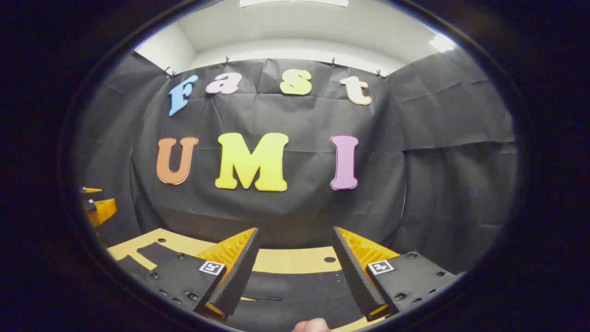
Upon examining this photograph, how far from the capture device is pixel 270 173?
26.71 inches

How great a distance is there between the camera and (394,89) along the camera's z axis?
80.9 cm

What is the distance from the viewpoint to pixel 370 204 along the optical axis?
0.76 meters

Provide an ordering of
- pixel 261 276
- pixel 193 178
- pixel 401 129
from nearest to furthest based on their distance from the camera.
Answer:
pixel 261 276, pixel 193 178, pixel 401 129

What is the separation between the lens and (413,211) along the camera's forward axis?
0.68 metres

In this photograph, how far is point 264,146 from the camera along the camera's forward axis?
693 millimetres

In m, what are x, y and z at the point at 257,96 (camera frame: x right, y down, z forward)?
(-0.228, -0.485, 0.750)

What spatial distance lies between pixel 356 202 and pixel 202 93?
3.950 ft

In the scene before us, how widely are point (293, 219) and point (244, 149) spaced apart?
1.484 feet

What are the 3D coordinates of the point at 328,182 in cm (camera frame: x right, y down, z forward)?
(16.0, 7.0, 71.6)

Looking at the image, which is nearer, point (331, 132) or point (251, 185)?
point (251, 185)

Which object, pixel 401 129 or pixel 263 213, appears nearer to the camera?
pixel 263 213

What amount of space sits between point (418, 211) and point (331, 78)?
1154mm

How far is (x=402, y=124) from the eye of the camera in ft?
2.63

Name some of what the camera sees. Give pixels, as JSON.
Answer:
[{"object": "jeans", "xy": [295, 286]}]

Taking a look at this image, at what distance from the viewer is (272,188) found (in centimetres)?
67.1

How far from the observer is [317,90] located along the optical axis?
81.4 centimetres

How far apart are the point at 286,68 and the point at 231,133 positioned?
2.214 ft
